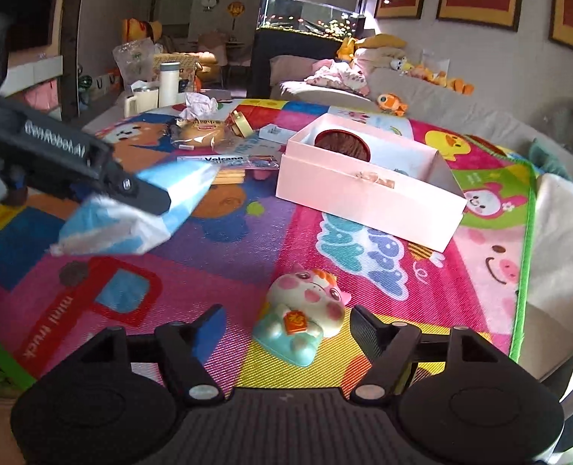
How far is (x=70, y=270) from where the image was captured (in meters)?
0.178

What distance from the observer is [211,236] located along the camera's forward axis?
0.794 feet

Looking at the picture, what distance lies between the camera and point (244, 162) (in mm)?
322

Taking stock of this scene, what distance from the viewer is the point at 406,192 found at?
250 mm

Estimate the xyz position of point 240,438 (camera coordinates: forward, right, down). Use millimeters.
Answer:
(41, -8, 37)

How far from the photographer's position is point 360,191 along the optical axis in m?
0.271

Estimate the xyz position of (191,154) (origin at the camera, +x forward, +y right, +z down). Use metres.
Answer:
(0.378, -0.135, -0.113)

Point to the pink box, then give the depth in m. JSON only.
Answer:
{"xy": [366, 192], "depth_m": 0.269}

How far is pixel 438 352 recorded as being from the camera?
0.077 meters

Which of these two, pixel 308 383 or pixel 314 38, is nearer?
pixel 308 383

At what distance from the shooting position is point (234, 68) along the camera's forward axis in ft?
12.141

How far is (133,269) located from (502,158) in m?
0.677

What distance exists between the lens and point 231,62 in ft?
12.422

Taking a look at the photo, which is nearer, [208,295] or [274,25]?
[208,295]

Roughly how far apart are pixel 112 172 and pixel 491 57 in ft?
5.778

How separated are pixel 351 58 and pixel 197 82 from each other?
1.521 meters

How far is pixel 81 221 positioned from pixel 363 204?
0.245m

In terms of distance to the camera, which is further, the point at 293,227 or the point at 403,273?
the point at 293,227
